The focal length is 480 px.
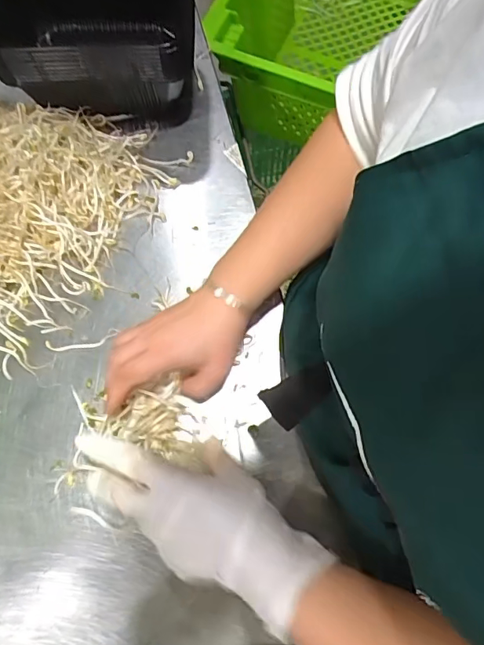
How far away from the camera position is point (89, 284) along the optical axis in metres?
0.443

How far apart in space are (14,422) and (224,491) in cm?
19.8

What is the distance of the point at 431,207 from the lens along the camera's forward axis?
0.210 meters

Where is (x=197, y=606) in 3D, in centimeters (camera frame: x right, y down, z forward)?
(-3.2, 20.7, 36.3)

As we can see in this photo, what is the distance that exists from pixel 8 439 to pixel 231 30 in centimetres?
60.0

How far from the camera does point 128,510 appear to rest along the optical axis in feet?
1.120

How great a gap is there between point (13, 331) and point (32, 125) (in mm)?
196

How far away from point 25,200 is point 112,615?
0.344 metres

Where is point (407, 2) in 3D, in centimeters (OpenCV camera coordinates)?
(30.5, -58.9, 85.7)

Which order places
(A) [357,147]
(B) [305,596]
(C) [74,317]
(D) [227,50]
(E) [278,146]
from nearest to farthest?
(B) [305,596] → (A) [357,147] → (C) [74,317] → (D) [227,50] → (E) [278,146]

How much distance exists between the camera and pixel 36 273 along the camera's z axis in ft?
1.428

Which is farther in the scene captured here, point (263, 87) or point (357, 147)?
point (263, 87)

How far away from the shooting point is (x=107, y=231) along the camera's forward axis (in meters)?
0.454

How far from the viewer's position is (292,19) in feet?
2.739

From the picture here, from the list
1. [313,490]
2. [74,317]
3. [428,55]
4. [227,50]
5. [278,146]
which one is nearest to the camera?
[428,55]

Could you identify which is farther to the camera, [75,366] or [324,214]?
[75,366]

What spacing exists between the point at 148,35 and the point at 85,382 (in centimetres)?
36.3

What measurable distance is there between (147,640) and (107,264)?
30.3cm

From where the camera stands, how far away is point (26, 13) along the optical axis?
486mm

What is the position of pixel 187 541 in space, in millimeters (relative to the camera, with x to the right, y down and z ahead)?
(-36, 142, 323)

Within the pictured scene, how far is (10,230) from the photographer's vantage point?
1.403ft

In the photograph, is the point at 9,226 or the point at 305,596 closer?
the point at 305,596

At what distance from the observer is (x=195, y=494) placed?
324 mm
